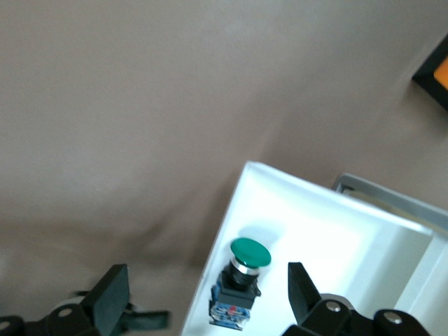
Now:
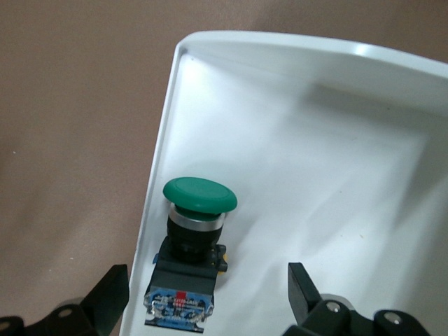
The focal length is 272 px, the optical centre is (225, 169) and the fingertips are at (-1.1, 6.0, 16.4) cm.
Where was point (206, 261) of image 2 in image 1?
[248, 289]
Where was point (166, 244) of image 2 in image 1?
[226, 277]
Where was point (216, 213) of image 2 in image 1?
[258, 266]
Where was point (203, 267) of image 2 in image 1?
[247, 293]
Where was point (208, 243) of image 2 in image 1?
[251, 280]
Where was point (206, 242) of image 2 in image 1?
[250, 280]
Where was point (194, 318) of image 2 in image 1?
[238, 322]
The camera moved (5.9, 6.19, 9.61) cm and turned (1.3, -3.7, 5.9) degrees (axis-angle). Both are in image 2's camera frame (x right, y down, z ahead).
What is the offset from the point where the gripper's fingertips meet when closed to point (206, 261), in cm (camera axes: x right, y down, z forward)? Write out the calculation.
Same point in image 1: (248, 289)
Lens distortion: small
Corrected for the turn = (248, 289) rotated by (-1.3, 3.7, -5.9) degrees = (279, 294)
Shift in x = 279 - 206 = 73 px
Pixels from centre = 279 - 225 = 54 px
Depth = (focal length × move right - pixels from centre × move ahead) / shift = (272 × 5.9 - 54 × 9.61) / 73 = (1604.8 - 518.94) / 73 = 1085.86 / 73 = 14.9 cm
Right of the camera = (x - centre x) × depth / focal length = (206 - 225) × 14.9 / 272 = -1.0 cm
Down from the camera = (y - centre y) × depth / focal length = (261 - 169) × 14.9 / 272 = 5.0 cm
Offset = (right, down, depth) - fingertips = (-1.0, 5.0, 14.9) - (-1.1, 6.0, 16.4) = (0.1, -1.0, -1.5) cm
Would the fingertips close on that exact spot? maybe
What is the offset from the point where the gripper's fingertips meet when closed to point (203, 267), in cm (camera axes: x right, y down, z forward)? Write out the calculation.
Same point in image 1: (247, 293)
Lens distortion: small
Corrected for the turn = (247, 293) rotated by (-1.3, 3.7, -5.9) degrees = (278, 298)
Shift in x = 278 - 203 = 75 px
Pixels from centre = 278 - 225 = 53 px
Depth = (focal length × move right - pixels from centre × move ahead) / shift = (272 × 5.9 - 53 × 9.61) / 75 = (1604.8 - 509.33) / 75 = 1095.47 / 75 = 14.6 cm
Right of the camera = (x - centre x) × depth / focal length = (203 - 225) × 14.6 / 272 = -1.2 cm
Down from the camera = (y - centre y) × depth / focal length = (267 - 169) × 14.6 / 272 = 5.3 cm
Offset = (right, down, depth) - fingertips = (-1.2, 5.3, 14.6) - (-1.1, 6.0, 16.4) = (-0.1, -0.7, -1.8) cm
Would the fingertips close on that exact spot? yes
